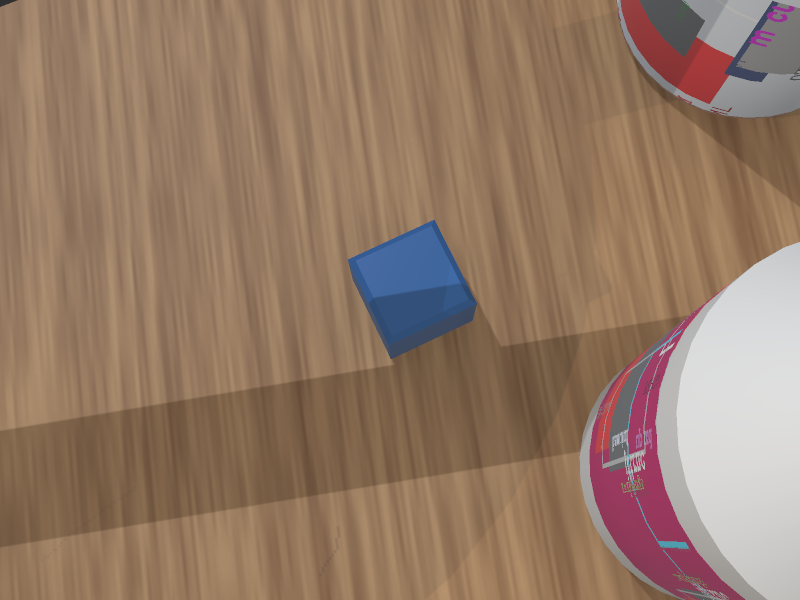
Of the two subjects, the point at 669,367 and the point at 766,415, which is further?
the point at 669,367

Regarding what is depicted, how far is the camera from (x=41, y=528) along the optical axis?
0.816 feet

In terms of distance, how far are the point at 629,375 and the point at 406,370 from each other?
62 millimetres

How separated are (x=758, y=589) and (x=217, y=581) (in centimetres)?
13.7

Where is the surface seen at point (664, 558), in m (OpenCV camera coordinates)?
(0.050, 0.049, 0.193)

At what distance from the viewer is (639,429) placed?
183 millimetres

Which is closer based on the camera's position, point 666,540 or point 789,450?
point 789,450

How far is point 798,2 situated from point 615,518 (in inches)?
4.45

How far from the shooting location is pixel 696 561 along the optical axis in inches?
6.71

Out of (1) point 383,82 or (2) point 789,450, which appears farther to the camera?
(1) point 383,82

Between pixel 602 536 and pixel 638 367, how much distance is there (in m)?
0.056

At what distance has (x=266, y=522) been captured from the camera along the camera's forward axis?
24.8cm

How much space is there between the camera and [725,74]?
0.244m

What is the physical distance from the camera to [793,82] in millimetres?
244

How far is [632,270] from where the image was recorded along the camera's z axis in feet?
0.854

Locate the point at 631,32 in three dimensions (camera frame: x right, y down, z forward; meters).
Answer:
(0.060, -0.069, 0.264)

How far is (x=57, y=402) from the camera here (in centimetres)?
25.5

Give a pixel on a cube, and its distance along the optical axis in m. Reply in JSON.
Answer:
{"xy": [412, 289], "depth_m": 0.237}
